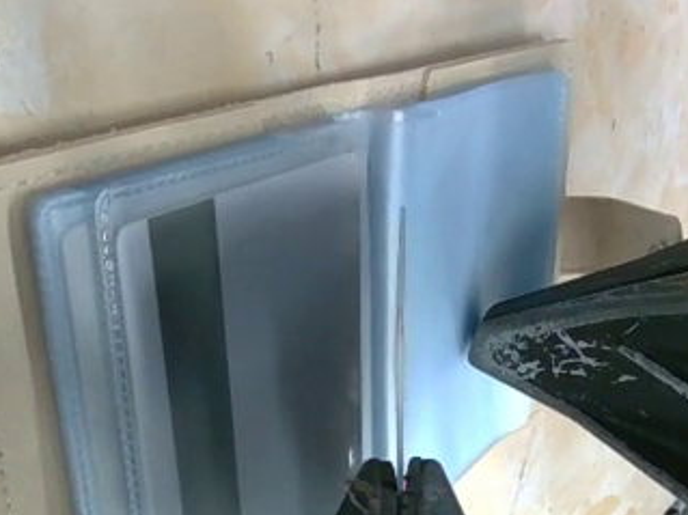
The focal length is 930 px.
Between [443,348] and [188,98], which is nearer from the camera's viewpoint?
[188,98]

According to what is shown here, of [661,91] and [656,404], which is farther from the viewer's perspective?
[661,91]

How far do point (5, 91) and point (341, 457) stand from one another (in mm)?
100

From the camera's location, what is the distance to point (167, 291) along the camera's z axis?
13.9 centimetres

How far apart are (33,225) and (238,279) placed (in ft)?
0.114

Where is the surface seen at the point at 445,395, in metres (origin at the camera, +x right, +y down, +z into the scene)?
(0.023, 0.032, 0.211)

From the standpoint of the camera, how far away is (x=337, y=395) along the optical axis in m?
0.178

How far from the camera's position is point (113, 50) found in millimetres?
138

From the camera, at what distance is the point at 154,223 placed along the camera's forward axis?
135 millimetres

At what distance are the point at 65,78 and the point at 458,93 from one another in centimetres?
8.5

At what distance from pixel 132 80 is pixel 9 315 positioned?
39mm

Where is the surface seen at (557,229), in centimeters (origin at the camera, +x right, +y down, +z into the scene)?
(5.3, -0.7, 23.1)

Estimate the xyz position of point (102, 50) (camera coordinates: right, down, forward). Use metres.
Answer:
(-0.034, -0.029, 0.137)

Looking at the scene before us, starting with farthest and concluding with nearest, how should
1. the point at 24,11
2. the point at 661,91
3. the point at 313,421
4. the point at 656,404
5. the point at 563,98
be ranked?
the point at 661,91
the point at 563,98
the point at 656,404
the point at 313,421
the point at 24,11

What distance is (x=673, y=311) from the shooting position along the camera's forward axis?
0.589 ft

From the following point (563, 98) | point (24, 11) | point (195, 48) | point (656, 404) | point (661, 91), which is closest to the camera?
point (24, 11)

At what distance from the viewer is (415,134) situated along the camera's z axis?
0.180 metres

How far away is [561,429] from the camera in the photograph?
0.281m

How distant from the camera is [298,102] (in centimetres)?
16.7

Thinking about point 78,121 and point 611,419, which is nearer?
point 78,121

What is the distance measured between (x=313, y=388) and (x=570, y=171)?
11.3 centimetres

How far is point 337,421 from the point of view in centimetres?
18.0

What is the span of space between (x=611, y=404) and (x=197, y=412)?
0.100 m
